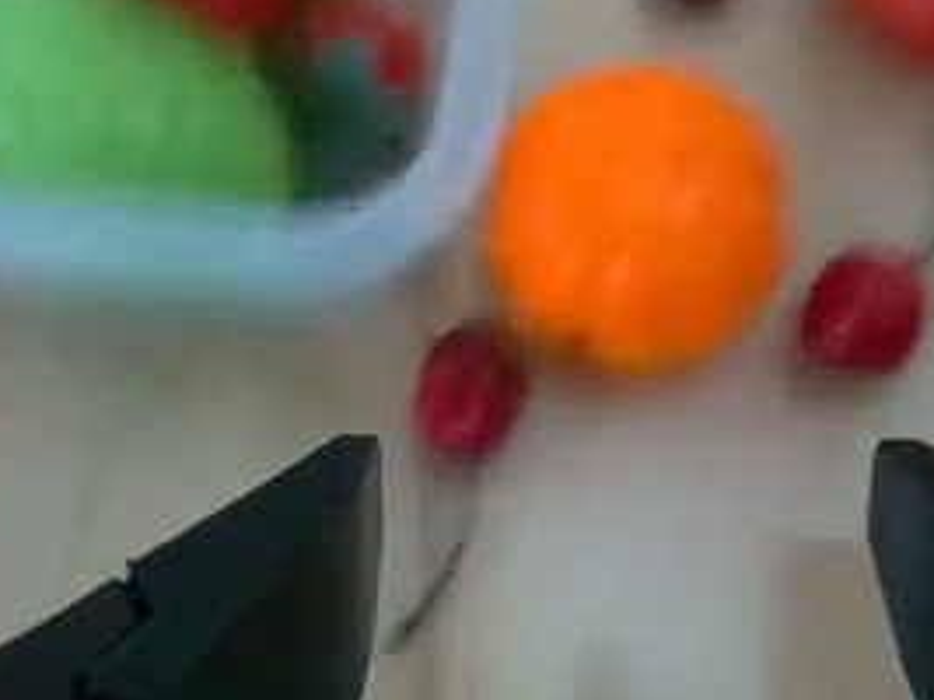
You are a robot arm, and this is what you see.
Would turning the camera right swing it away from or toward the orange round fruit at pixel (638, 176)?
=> toward
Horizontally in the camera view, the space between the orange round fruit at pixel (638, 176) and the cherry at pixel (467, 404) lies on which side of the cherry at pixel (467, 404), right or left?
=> right
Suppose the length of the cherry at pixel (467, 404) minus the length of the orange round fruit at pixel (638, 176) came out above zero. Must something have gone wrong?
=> yes
